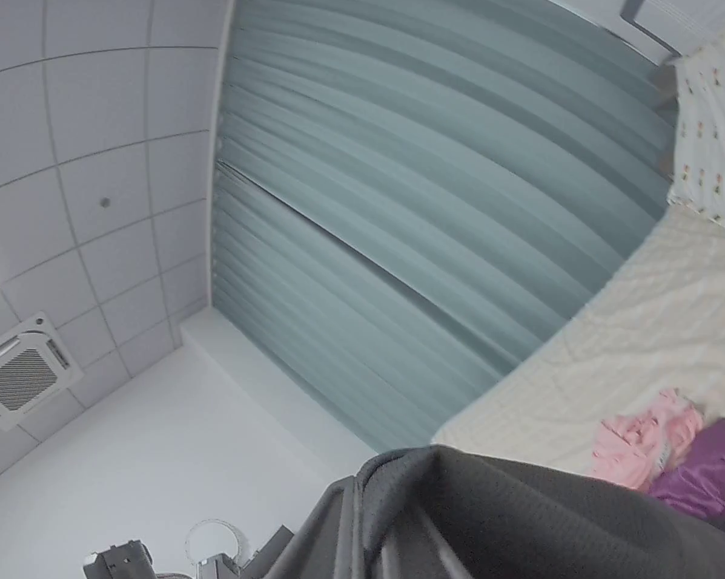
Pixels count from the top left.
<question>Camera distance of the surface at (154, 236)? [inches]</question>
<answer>~88.9 inches</answer>
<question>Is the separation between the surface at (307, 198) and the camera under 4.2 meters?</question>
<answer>yes</answer>
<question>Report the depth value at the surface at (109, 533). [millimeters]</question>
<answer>~1766 millimeters</answer>
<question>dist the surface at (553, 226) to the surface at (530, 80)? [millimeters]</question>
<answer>~632 millimeters</answer>
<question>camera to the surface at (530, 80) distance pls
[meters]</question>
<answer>~1.074 meters</answer>
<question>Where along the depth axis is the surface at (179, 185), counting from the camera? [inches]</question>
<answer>~86.6 inches</answer>
